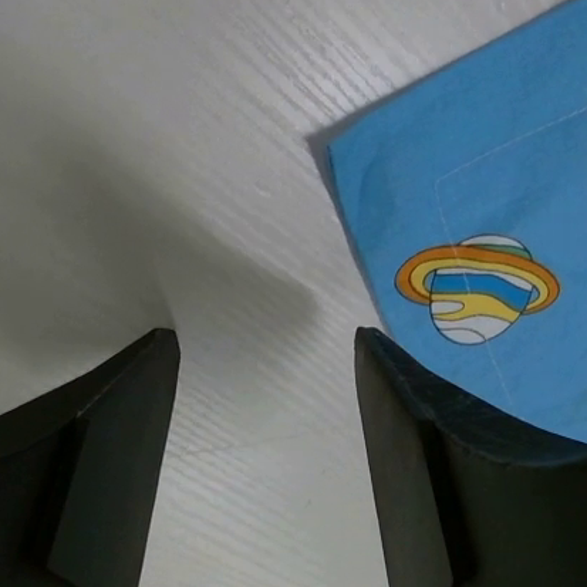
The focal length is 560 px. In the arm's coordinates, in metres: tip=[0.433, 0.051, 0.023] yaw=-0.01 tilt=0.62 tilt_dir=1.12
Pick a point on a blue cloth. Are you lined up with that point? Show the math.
Blue cloth: at (537, 201)
Spot straight below the gripper: (255, 326)
Error right in the picture ≈ 0.088 m
Error up in the picture ≈ 0.030 m
Picture right, in the arm's axes = (cos(yaw), sin(yaw)) = (cos(-0.01), sin(-0.01)) = (1.000, -0.010)
Picture up, in the arm's axes = (-sin(yaw), cos(yaw)) = (0.010, 1.000)
Move = error right · picture right + error up · picture up = 0.088 · (1.000, -0.010) + 0.030 · (0.010, 1.000) = (0.088, 0.029) m
Goal = tip + move = (0.433, 0.051) + (0.088, 0.029) = (0.521, 0.080) m
Length of the move = √(0.088² + 0.029²) = 0.093 m
Lined up (within 0.02 m)? 0.093 ≥ 0.02, so no
